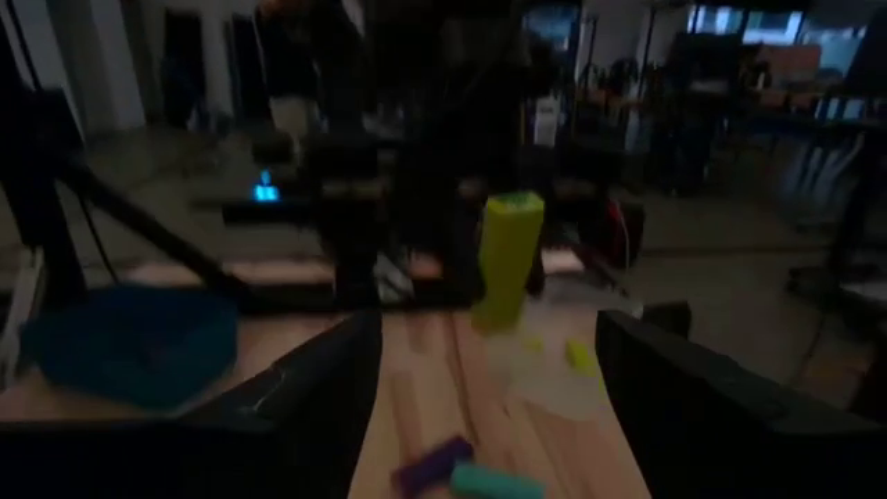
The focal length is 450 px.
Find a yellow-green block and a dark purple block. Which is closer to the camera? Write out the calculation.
Yellow-green block: pixel (516, 209), depth ≈ 22.8 cm
Dark purple block: pixel (430, 471), depth ≈ 38.0 cm
Comparison: 22.8 < 38.0
Closer: yellow-green block
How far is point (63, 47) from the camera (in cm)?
446.6
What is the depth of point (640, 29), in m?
4.478
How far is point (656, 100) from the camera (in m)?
4.425
